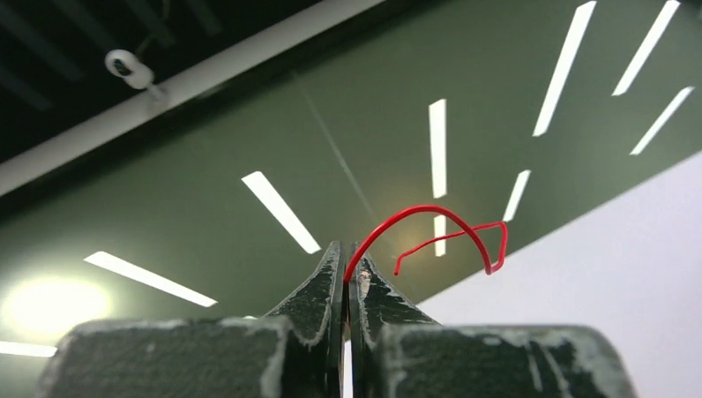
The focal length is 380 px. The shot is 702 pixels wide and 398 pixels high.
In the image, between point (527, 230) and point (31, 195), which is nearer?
point (527, 230)

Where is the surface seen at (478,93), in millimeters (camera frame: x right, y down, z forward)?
(320, -266, 953)

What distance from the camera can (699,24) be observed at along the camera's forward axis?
0.905 m

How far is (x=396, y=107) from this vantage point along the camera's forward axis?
984mm

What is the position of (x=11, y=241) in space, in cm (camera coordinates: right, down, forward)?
(-93.4, 11.7, 104.5)

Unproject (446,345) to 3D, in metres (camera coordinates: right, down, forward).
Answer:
(0.008, 0.012, 0.032)

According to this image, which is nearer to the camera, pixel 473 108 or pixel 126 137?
pixel 473 108

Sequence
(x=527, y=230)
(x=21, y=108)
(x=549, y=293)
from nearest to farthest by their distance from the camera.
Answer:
(x=549, y=293), (x=527, y=230), (x=21, y=108)

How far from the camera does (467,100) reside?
0.953 metres

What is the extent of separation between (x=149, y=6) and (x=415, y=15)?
0.701 metres

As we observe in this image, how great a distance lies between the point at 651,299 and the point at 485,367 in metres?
0.827

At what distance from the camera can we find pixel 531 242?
80.7 centimetres

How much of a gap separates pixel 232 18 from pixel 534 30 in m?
0.810

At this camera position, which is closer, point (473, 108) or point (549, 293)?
point (549, 293)

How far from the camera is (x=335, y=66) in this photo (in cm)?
106.8

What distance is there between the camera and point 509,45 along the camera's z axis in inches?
38.73

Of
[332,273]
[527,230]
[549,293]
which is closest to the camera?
[332,273]

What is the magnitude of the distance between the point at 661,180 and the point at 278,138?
2.833ft

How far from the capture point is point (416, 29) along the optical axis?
1059 mm

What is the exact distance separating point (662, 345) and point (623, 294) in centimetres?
9.3

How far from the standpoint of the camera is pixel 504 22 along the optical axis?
1.012 meters

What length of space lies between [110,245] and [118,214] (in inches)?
3.33

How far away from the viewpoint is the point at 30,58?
3.117ft
